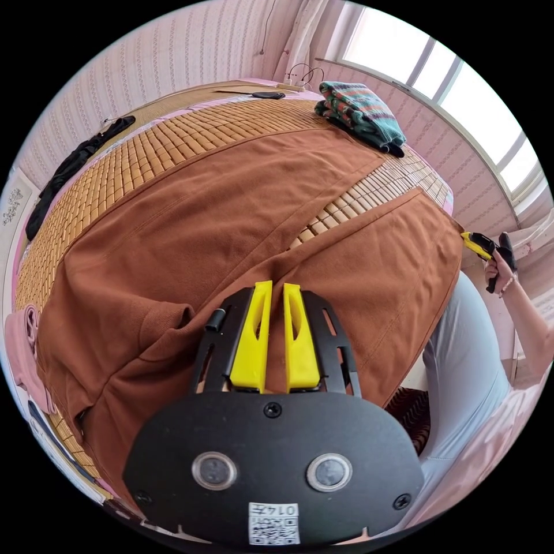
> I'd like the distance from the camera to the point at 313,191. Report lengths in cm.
~24.4 centimetres
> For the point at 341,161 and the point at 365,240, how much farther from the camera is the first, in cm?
~7.0 centimetres
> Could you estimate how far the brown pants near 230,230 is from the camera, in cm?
~19.9 centimetres
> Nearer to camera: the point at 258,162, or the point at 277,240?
The point at 277,240
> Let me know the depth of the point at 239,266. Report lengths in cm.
~18.2 centimetres
